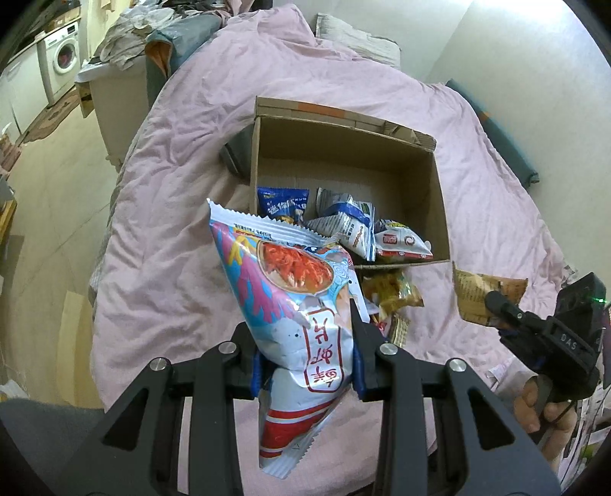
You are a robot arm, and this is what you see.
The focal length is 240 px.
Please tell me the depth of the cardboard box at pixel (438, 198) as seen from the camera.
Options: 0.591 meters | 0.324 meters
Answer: 0.324 meters
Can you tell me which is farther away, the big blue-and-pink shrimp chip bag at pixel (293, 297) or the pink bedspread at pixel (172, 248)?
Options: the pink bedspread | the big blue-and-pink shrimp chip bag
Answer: the pink bedspread
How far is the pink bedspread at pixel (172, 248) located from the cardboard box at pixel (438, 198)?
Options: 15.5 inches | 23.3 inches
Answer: 15.5 inches
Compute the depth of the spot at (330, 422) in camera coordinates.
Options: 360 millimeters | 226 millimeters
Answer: 226 millimeters
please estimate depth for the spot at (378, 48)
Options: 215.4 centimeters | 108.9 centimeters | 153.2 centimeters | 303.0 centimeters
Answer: 108.9 centimeters
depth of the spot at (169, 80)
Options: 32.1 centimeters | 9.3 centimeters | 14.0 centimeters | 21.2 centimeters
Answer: 32.1 centimeters
